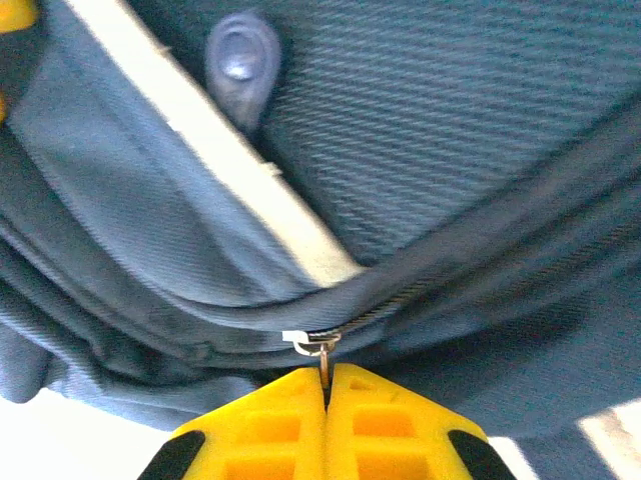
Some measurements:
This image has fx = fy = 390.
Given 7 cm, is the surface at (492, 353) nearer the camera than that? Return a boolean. False
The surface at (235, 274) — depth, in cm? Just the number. 8.8
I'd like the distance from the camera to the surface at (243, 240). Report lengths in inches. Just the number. 3.3
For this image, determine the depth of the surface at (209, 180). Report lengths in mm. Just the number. 81
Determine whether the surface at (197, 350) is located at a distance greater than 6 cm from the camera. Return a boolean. True
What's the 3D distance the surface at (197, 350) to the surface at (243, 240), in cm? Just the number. 4.4
